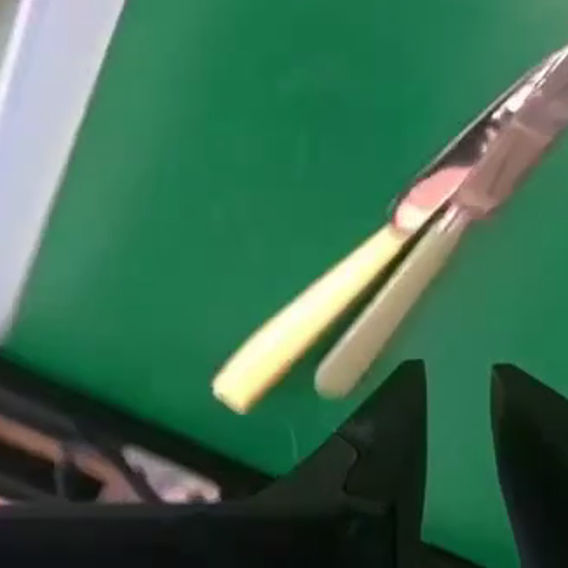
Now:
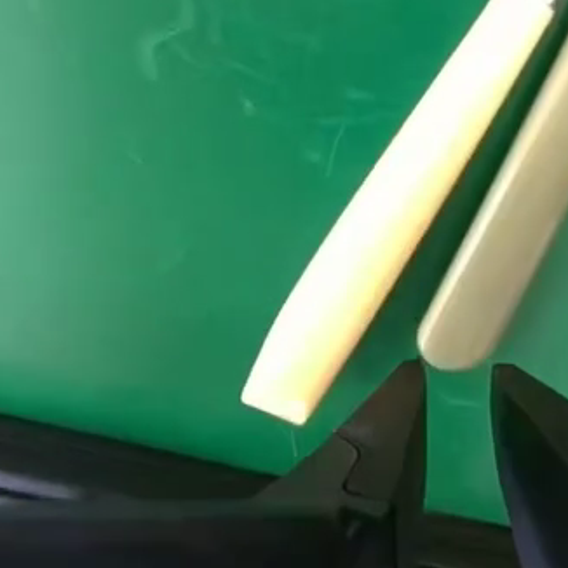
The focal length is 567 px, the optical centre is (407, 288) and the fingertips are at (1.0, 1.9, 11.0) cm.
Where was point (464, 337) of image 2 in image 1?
[343, 385]
